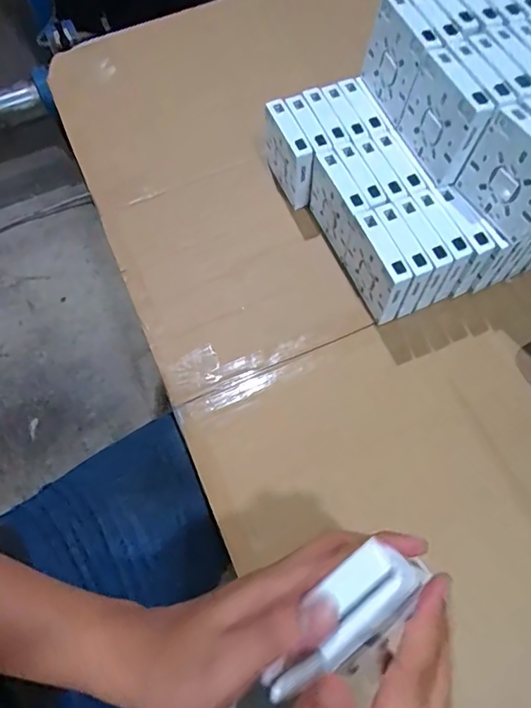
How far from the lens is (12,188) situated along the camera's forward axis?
62.47 inches

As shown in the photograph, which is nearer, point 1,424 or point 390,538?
point 390,538

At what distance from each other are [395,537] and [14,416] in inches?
47.98

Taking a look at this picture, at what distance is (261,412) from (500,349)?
25.3cm

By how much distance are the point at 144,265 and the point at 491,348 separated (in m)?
0.391

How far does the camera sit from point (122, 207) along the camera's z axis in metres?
0.610

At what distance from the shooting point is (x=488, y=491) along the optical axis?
1.511 ft

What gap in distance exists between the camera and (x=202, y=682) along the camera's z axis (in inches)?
9.35

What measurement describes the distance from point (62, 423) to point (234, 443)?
0.928 metres

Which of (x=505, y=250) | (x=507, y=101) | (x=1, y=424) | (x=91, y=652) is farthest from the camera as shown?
(x=1, y=424)

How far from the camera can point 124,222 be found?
1.980ft

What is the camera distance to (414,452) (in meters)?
0.480

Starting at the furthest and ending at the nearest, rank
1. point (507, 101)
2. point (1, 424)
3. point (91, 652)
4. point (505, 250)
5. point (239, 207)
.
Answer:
point (1, 424) → point (239, 207) → point (505, 250) → point (507, 101) → point (91, 652)

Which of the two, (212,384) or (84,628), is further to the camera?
(212,384)

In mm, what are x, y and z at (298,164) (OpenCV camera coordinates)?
(35, -203, 535)

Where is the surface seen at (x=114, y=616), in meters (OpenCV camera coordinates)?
(-0.089, 0.155, 0.294)

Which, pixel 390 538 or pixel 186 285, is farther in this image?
pixel 186 285

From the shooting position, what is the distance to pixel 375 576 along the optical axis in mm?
240

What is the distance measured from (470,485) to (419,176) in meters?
0.306

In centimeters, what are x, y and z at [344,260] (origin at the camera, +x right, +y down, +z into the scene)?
(8.8, -10.4, 55.3)

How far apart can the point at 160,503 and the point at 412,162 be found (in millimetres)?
418

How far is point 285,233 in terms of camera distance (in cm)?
59.2

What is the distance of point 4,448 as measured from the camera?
1254 millimetres
